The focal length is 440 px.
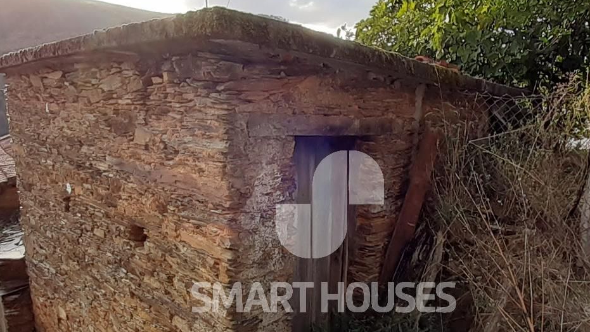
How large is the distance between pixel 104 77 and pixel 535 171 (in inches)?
142

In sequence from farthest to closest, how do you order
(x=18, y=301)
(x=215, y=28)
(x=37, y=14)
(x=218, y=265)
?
(x=37, y=14) → (x=18, y=301) → (x=218, y=265) → (x=215, y=28)

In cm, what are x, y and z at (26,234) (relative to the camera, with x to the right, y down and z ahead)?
(-319, 87, 543)

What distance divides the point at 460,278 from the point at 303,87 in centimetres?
211

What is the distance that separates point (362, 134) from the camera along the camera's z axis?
3372 mm

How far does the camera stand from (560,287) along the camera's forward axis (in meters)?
2.99

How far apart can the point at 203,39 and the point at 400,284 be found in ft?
8.20

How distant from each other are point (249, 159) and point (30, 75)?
3103 millimetres

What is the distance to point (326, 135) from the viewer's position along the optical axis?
318cm

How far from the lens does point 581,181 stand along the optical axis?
3.56 m

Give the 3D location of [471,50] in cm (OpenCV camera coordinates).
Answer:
(224, -139, 565)

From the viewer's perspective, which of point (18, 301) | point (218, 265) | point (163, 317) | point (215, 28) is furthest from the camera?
point (18, 301)

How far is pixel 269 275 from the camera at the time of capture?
2814 millimetres

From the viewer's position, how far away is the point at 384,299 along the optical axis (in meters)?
3.63

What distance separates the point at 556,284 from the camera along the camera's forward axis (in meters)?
3.04

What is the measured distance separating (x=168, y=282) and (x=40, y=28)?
110ft

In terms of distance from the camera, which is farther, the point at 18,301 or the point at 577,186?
the point at 18,301

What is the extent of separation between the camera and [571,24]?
5.18m

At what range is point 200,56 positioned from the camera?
261 centimetres

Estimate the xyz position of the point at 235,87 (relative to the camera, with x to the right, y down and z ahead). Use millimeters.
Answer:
(-320, -413, 2597)

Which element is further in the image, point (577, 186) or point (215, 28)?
point (577, 186)

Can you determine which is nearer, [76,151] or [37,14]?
[76,151]

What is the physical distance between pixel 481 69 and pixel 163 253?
4.53m
